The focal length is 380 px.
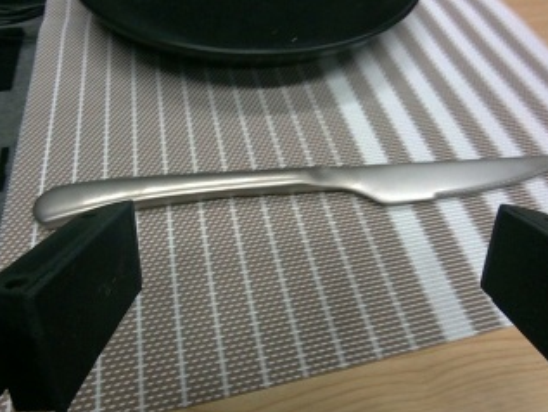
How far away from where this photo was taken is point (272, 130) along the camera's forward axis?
17.9 centimetres

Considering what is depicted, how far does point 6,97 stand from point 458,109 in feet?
3.88

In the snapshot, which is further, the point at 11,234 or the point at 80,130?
the point at 80,130

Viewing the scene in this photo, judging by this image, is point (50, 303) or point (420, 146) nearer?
point (50, 303)

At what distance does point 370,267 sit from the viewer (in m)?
0.14

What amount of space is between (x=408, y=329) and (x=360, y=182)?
0.06m

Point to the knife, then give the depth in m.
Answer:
[291,184], 0.154 m

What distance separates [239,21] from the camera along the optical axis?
0.22m

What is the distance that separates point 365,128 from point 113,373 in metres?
0.15

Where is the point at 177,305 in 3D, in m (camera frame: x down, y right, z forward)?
(0.034, -0.033, 0.129)

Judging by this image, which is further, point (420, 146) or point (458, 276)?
point (420, 146)

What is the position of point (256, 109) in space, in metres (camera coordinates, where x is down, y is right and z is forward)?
(-0.048, -0.009, 0.187)

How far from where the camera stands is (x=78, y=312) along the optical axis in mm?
68

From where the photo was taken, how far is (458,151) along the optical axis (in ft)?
0.58

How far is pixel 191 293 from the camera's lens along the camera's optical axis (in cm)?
13.2

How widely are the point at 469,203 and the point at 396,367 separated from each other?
0.262 ft

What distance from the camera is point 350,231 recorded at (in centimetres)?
15.0

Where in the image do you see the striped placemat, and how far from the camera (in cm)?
[274, 284], 13.5 cm

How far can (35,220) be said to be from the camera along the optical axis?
144 millimetres
